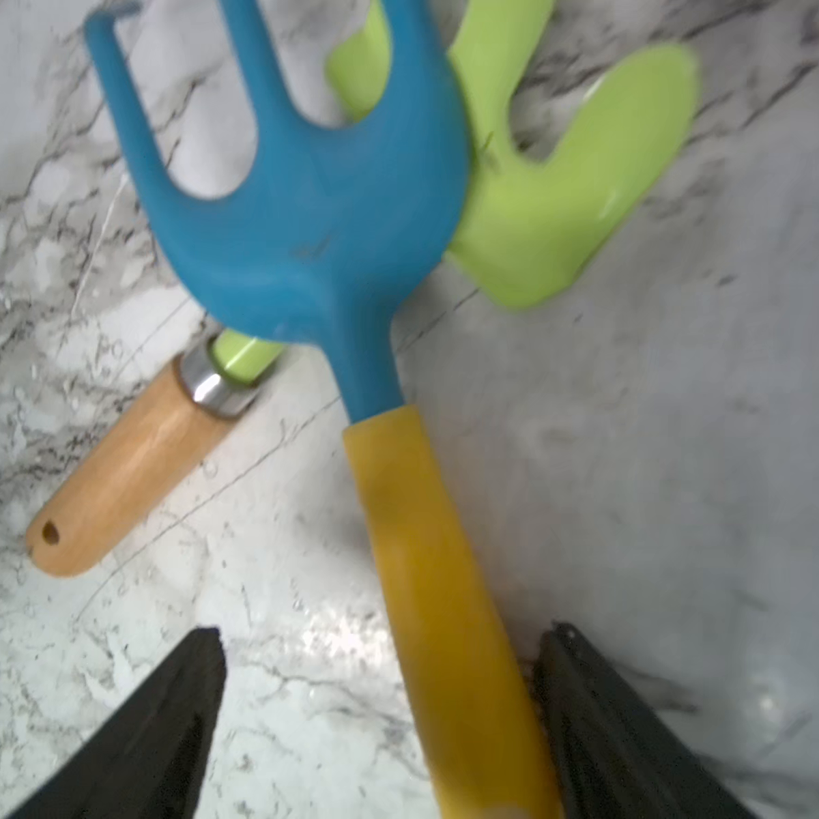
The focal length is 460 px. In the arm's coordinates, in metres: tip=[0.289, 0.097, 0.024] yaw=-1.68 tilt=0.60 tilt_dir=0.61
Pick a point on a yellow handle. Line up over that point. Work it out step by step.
Yellow handle: at (476, 723)
Where the gripper would land: (414, 616)
Error right in the picture ≈ 0.021 m
Error up in the picture ≈ -0.002 m
Picture right, in the arm's axes = (cos(yaw), sin(yaw)) = (cos(-1.68), sin(-1.68)) = (-0.109, -0.994)
Picture up, in the arm's axes = (-sin(yaw), cos(yaw)) = (0.994, -0.109)
Move = error right × picture right + error up × picture up = 0.021 × (-0.109, -0.994) + (-0.002) × (0.994, -0.109) = (-0.004, -0.021) m
Goal = tip + move = (0.289, 0.097) + (-0.004, -0.021) = (0.285, 0.076) m
Length of the move = √((-0.004)² + (-0.021)²) = 0.021 m
Lined up before the move (within 0.02 m)? 0.021 ≥ 0.02, so no
